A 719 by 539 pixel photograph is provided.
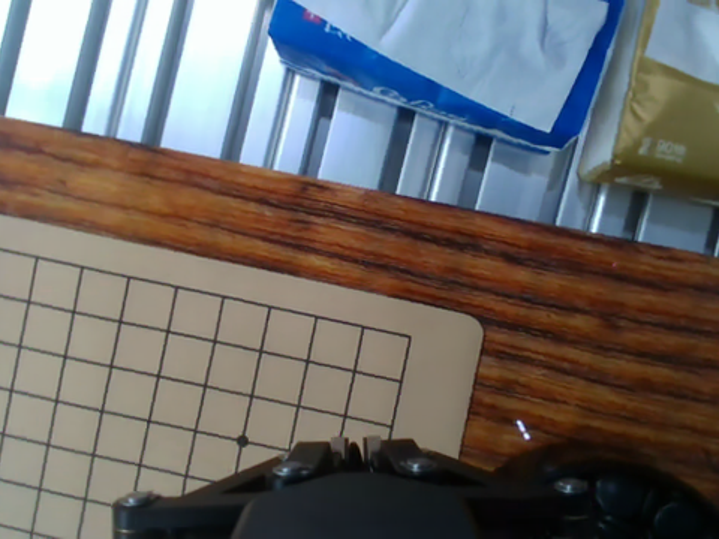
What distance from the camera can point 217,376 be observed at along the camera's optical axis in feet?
1.104

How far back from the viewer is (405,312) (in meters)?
0.332

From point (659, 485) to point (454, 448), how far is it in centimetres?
9.2

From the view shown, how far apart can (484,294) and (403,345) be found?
47mm

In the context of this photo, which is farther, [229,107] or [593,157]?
[229,107]

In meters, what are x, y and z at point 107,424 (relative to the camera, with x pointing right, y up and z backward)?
(-0.125, -0.077, -0.339)

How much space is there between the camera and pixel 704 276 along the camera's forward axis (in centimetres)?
32.6

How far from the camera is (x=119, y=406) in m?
0.339

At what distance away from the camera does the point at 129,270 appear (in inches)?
13.27

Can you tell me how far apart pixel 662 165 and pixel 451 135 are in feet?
0.327

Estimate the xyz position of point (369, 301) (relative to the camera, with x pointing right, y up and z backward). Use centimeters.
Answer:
(0.5, -1.6, -33.2)

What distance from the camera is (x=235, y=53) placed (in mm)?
336

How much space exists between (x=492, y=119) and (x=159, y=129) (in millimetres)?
163

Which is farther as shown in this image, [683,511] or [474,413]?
[474,413]

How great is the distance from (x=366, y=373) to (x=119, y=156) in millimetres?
162

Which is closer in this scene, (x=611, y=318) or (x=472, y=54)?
(x=472, y=54)

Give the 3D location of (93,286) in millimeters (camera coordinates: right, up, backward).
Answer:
(-132, -8, -338)

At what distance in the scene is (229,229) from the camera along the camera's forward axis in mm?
335

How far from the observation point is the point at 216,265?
335 millimetres

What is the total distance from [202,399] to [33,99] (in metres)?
0.171

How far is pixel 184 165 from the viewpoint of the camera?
33.5cm
